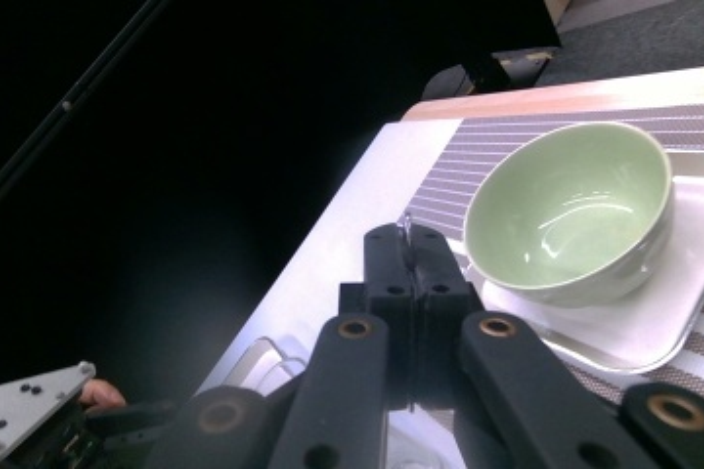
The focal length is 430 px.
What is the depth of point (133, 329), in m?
1.15
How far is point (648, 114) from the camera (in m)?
0.32
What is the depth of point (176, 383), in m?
1.23
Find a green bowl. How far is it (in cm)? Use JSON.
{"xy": [570, 213], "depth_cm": 29.7}
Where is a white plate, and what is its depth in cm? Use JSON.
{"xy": [624, 337], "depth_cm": 24.3}
